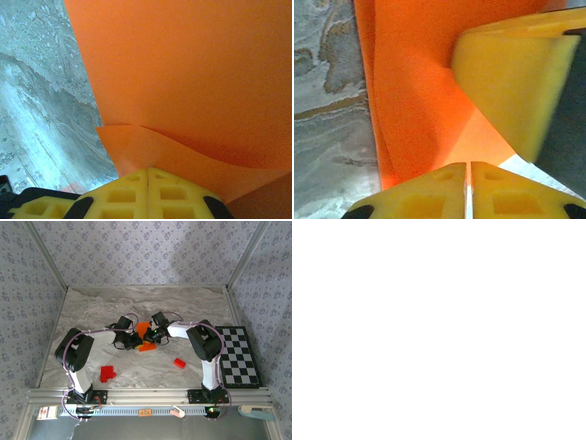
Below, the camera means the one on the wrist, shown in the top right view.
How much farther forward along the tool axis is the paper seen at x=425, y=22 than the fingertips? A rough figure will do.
1 cm
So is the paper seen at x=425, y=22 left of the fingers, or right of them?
Left
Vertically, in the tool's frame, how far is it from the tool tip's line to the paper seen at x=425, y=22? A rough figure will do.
Up: 5 cm
